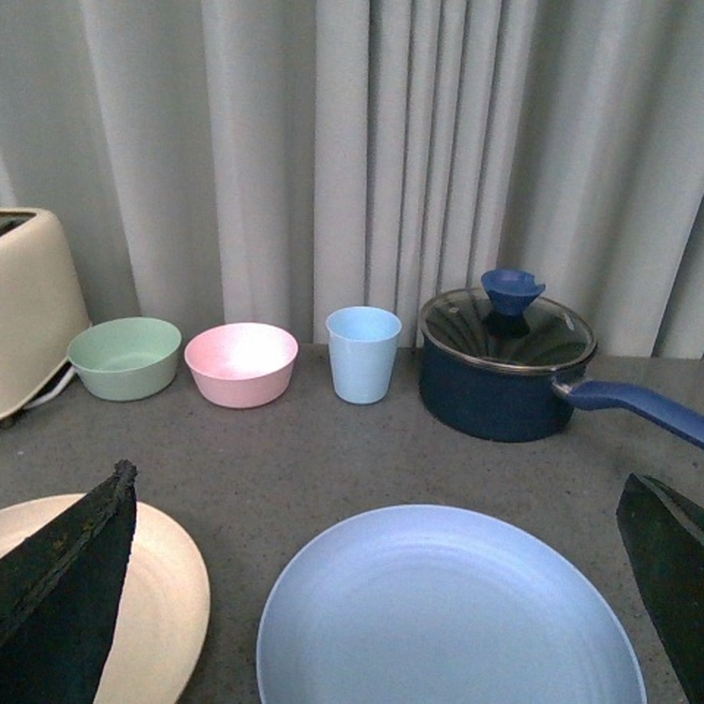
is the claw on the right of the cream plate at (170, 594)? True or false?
True.

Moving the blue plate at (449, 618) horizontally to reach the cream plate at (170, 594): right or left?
Left.

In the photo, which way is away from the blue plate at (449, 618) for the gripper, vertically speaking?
Up.

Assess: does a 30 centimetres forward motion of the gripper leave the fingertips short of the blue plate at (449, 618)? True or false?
False.

